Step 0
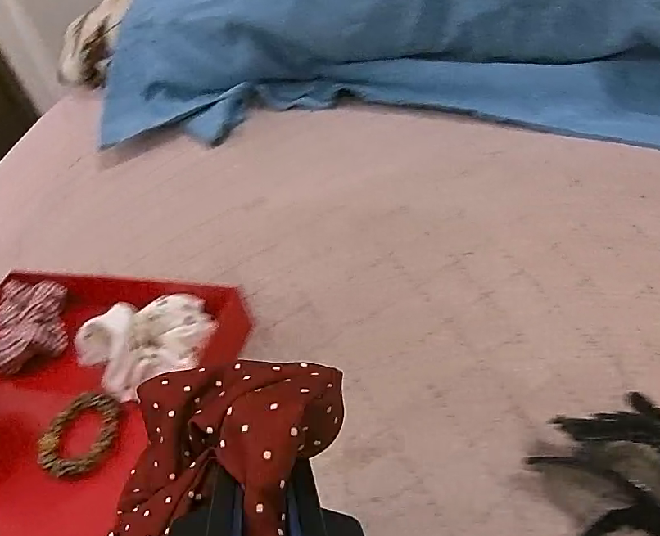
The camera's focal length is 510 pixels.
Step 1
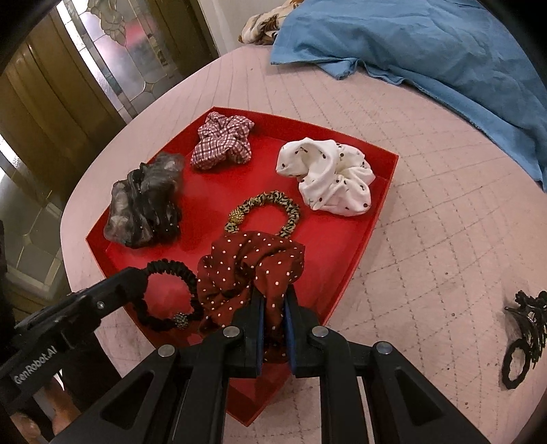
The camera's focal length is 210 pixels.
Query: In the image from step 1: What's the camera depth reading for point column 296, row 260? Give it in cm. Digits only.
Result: 12
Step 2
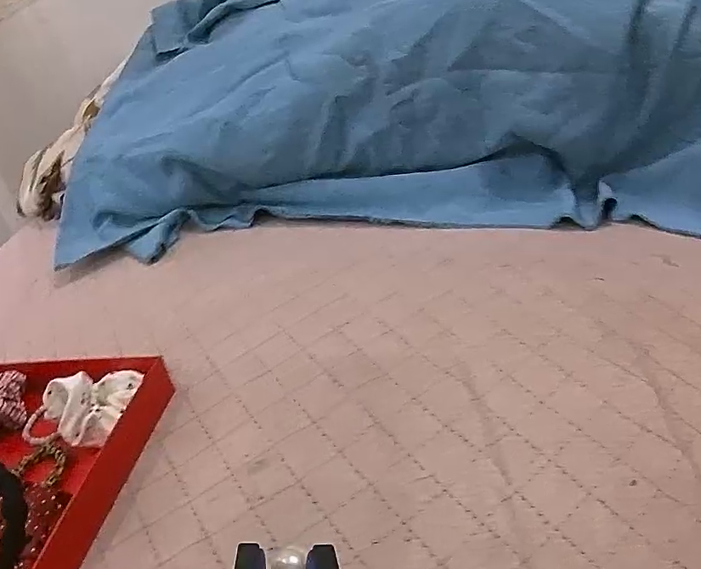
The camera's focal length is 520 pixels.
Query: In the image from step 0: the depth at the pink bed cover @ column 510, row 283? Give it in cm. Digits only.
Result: 31
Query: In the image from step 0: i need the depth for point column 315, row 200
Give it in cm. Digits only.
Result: 41
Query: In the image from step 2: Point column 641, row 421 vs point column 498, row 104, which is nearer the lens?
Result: point column 641, row 421
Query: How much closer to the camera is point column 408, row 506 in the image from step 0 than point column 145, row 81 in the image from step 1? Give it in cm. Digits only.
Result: 38
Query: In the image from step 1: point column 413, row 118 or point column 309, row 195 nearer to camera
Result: point column 309, row 195
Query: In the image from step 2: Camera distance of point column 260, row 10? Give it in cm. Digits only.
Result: 76
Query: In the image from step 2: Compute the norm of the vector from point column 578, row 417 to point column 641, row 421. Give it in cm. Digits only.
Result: 5
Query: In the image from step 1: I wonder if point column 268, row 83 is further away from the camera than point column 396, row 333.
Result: yes
